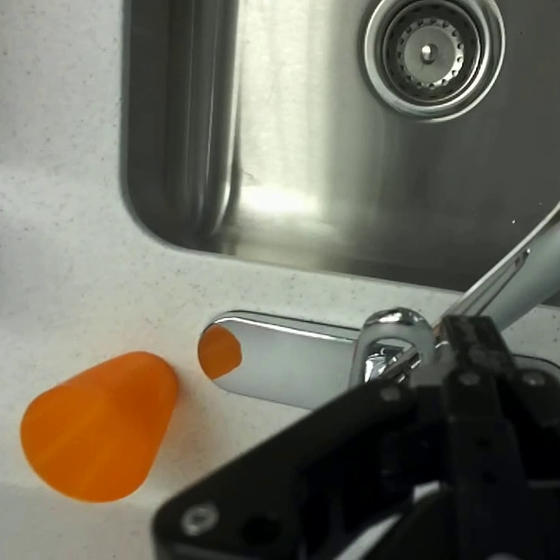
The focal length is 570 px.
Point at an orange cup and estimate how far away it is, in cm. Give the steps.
Position in the image: (93, 426)
Edges: (79, 373), (137, 488)
Apparent size = √((137 − 79)² + (488 − 373)²) = 129 px
Real size ≈ 7.7 cm
Distance from the camera = focal length × real size ÷ apparent size = 570 × 7.7 ÷ 129 = 34.0 cm
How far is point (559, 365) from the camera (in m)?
0.380
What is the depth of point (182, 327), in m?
0.393
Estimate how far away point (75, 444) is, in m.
0.324
